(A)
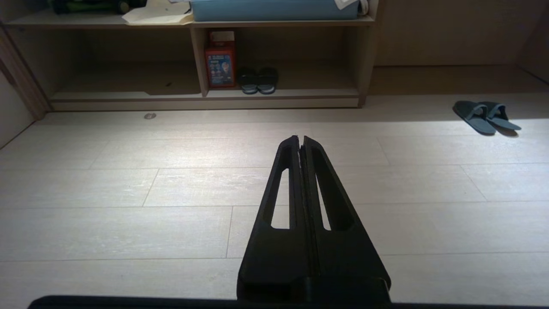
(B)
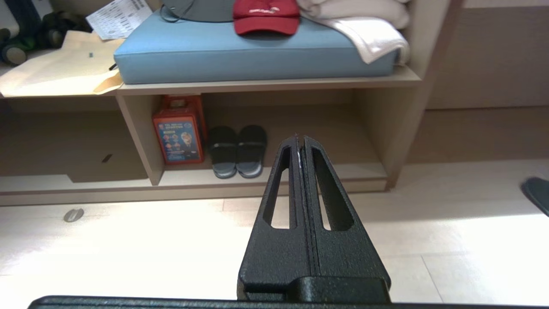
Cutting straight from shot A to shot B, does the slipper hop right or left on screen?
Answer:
Left
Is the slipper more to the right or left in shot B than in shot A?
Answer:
Left
